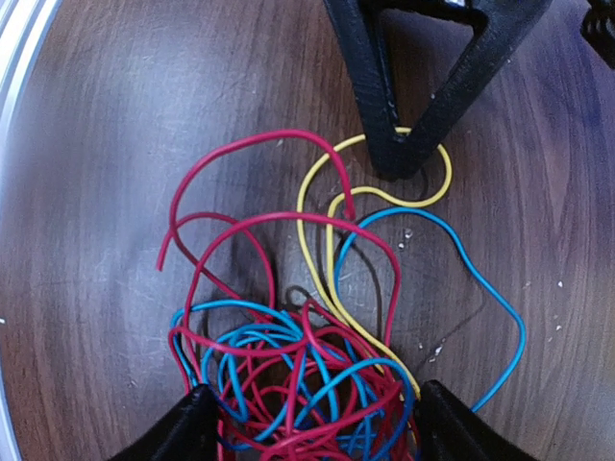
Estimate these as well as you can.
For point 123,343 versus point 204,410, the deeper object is point 123,343.
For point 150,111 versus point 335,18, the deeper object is point 150,111.
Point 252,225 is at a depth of 10.5 centimetres.
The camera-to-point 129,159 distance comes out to 11.2 centimetres.
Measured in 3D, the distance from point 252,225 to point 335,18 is 6.9 centimetres.
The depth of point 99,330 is 10.6 centimetres.
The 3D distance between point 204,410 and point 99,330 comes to 6.7 centimetres.
